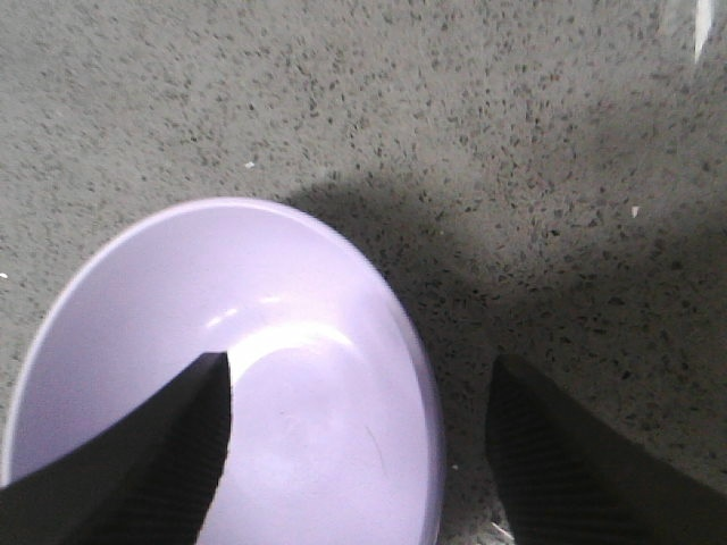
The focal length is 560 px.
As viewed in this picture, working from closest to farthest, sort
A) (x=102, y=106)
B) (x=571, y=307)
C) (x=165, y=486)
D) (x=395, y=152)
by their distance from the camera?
(x=165, y=486) < (x=571, y=307) < (x=395, y=152) < (x=102, y=106)

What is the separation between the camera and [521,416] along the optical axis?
10.0 cm

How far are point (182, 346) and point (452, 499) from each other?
9.5cm

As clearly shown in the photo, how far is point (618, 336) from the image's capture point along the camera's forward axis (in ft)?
0.488

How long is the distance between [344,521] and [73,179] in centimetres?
18.2

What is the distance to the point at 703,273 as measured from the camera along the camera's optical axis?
0.144 m

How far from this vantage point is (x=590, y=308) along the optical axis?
0.501 feet

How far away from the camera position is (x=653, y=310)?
0.481 ft

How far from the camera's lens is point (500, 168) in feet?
0.557

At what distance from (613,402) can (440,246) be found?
0.064m

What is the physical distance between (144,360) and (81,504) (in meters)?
0.121

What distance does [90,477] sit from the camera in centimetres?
7.1

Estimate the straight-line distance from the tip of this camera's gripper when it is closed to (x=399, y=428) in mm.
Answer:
44

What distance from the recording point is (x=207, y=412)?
10.1cm

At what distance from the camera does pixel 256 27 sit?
220mm

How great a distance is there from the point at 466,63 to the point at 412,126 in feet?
0.086

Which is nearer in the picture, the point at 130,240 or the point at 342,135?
the point at 130,240

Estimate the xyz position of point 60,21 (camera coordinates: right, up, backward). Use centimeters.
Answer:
(-14.6, 11.3, -27.2)

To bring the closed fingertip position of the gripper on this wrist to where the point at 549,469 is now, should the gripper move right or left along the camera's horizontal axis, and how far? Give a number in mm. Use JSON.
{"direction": "right", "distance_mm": 29}

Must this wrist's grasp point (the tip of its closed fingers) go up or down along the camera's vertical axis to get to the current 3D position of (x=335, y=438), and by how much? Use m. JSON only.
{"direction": "down", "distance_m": 0.026}

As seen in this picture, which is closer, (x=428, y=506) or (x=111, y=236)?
(x=428, y=506)

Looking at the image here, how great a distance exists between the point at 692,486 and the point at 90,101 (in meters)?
0.260

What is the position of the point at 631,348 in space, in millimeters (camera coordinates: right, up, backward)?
(69, -24, -147)

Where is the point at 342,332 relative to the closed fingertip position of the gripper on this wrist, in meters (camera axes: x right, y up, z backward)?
(-0.007, 0.006, -0.048)

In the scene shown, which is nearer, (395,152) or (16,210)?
(395,152)

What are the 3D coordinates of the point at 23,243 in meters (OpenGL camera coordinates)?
(-0.150, 0.005, -0.249)

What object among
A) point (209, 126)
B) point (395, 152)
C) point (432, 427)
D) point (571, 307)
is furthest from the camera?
point (209, 126)
